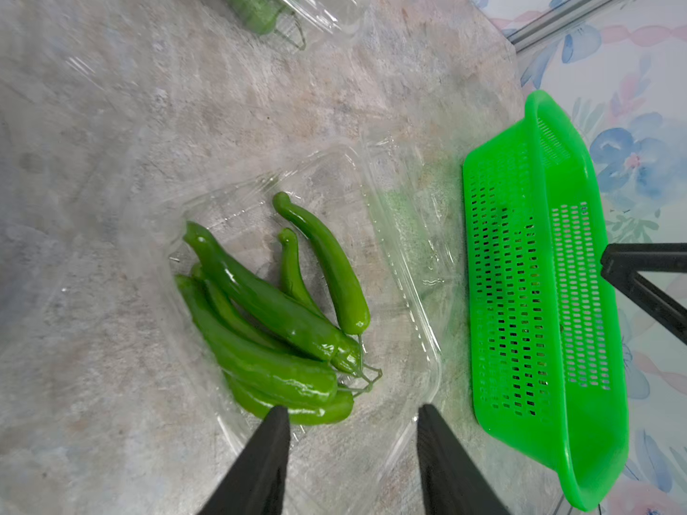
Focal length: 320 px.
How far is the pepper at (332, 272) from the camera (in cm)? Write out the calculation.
Real span ≈ 9.0 cm
Edge pixels: (295, 205), (364, 330)
Span in pixels = sqrt((364 - 295)^2 + (330 - 205)^2) = 143 px
Depth = focal length * real span / span in pixels = 320 * 9.0 / 143 = 20.1 cm
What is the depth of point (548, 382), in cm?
26.7
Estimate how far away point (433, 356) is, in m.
0.307
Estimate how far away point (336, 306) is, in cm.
21.4
